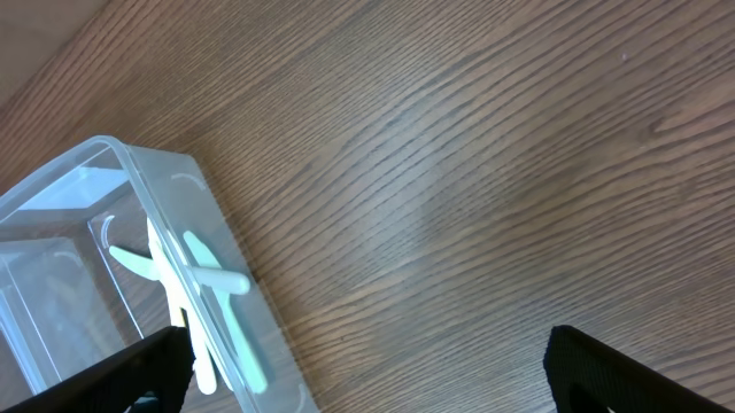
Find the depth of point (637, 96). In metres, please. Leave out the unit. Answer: 0.27
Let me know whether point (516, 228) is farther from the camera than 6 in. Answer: yes
